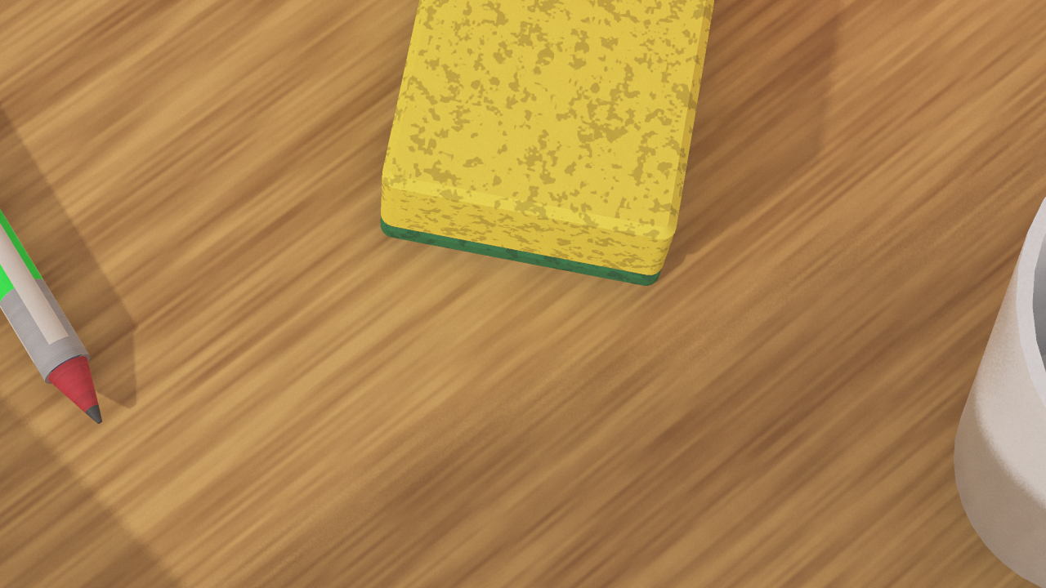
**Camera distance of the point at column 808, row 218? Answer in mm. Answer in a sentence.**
I'd say 550 mm.

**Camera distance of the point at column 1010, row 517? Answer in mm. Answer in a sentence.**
I'd say 494 mm.

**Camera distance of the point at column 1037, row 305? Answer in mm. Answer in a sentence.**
I'd say 504 mm.

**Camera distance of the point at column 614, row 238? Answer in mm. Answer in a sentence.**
I'd say 517 mm.

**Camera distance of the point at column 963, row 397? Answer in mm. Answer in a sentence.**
I'd say 538 mm.

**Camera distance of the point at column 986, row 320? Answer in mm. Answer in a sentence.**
I'd say 544 mm.

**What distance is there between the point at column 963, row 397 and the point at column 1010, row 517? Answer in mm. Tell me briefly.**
Roughly 49 mm.

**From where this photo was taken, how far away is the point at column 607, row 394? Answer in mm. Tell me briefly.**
Roughly 532 mm from the viewpoint.

